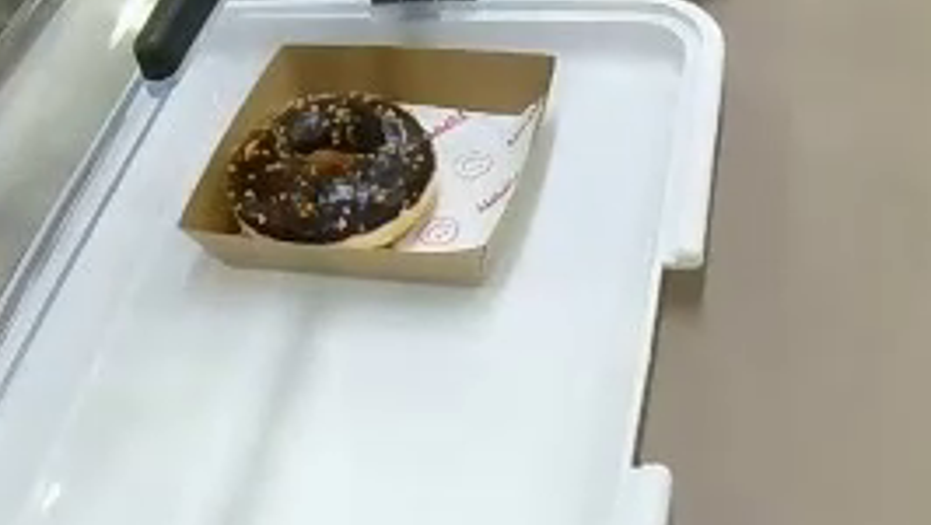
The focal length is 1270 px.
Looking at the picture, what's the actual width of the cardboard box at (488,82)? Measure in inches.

5.8

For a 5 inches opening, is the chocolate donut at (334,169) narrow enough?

yes

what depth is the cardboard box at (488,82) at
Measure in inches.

23.6

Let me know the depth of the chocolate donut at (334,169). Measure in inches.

21.8

